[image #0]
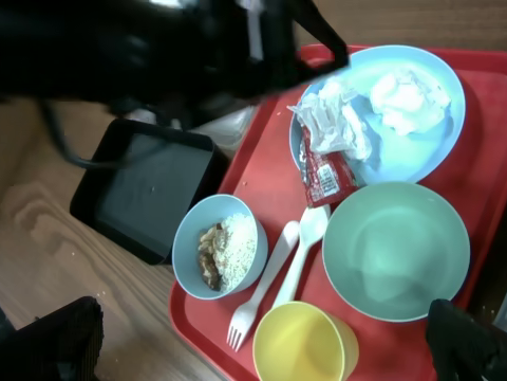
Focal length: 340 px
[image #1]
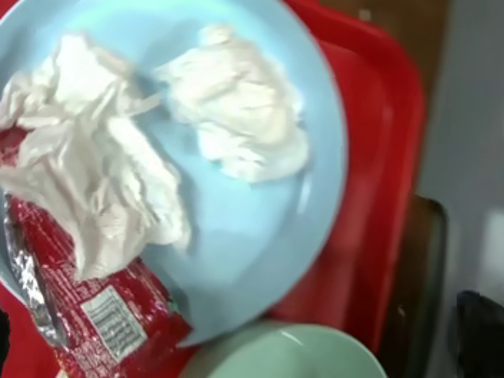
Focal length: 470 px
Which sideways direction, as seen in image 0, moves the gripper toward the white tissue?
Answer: right
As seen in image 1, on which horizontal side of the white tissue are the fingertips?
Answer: right
